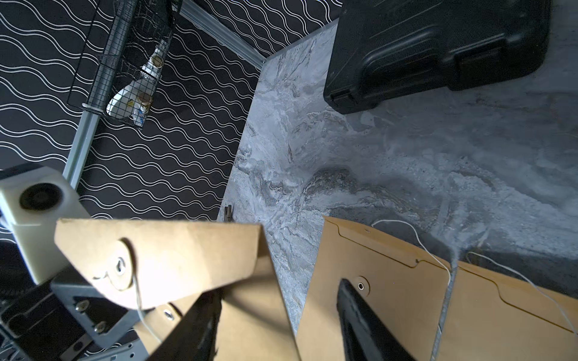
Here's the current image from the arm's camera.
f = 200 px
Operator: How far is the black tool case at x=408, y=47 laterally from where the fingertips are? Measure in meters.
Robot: right 0.157 m
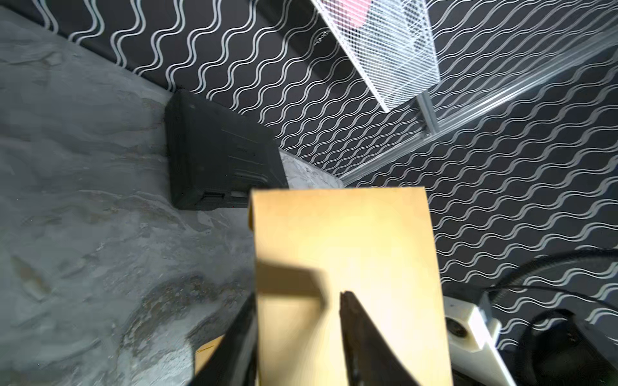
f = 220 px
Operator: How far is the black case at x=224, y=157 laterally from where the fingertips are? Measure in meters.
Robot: left 0.135 m
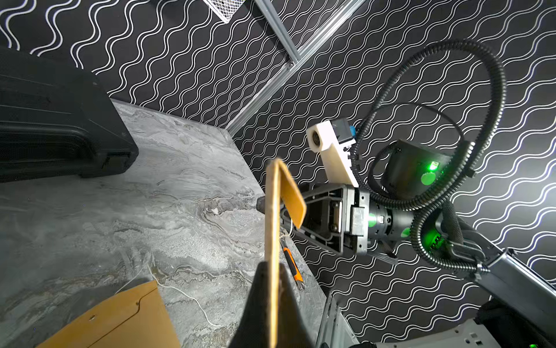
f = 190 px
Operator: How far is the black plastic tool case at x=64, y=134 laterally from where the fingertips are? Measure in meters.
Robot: left 0.281 m
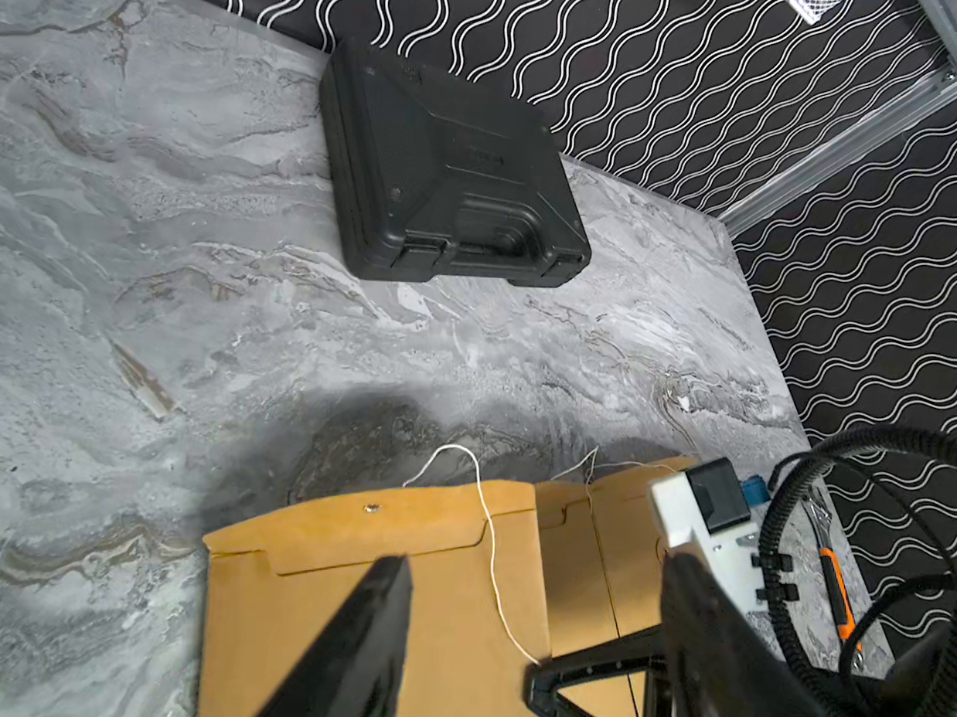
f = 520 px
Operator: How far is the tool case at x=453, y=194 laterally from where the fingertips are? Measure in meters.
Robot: left 0.071 m
